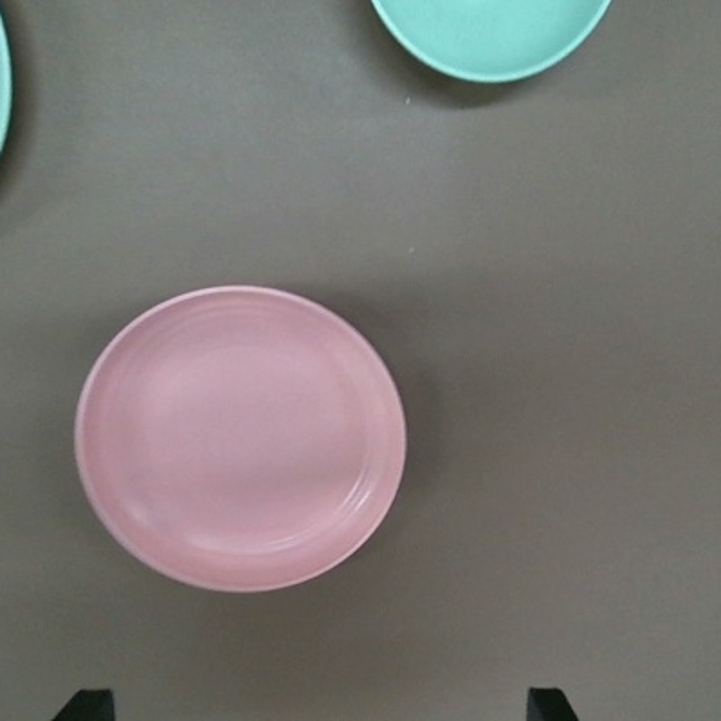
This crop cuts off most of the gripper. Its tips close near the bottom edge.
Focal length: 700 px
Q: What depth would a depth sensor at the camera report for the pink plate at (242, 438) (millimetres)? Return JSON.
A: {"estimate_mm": 448}
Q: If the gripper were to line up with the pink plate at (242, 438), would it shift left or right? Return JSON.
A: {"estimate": "left"}
